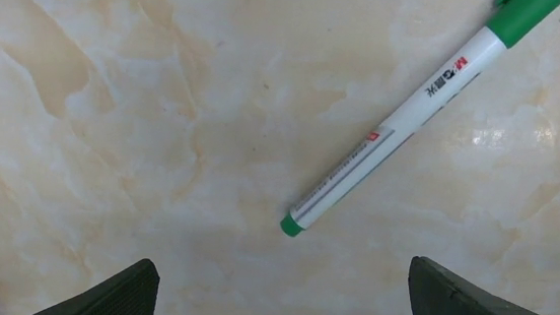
fingertip-to-green cap at pixel (528, 6) lateral offset: right by 7.1 centimetres
the green cap at pixel (528, 6) forward distance from tips along the approach axis: 4.6 centimetres
